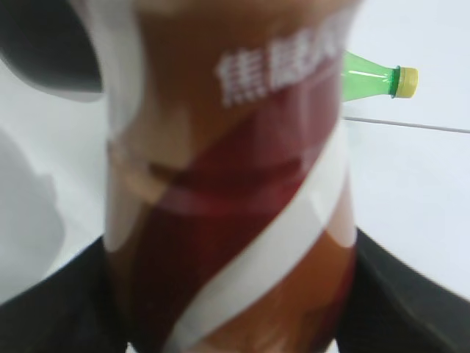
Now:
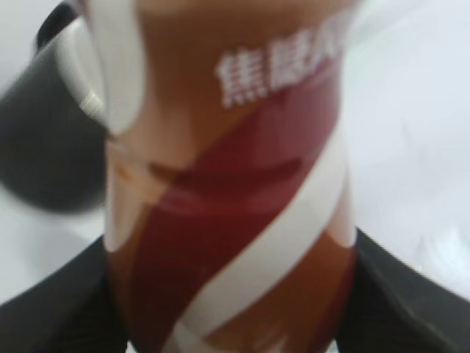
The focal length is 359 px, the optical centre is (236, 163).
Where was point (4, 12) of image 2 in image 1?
out of view
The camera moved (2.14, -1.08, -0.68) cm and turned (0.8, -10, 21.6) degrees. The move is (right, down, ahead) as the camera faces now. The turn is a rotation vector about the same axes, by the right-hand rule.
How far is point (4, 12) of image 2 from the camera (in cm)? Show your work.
Match in image 1: out of view, so can't triangulate
Depth by eye: about 17.3 cm
